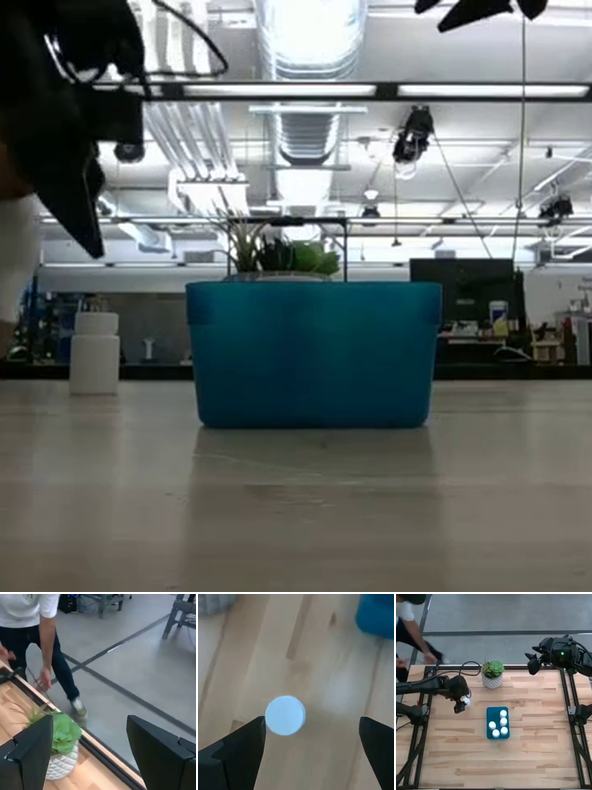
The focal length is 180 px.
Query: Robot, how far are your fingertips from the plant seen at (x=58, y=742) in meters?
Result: 0.295 m
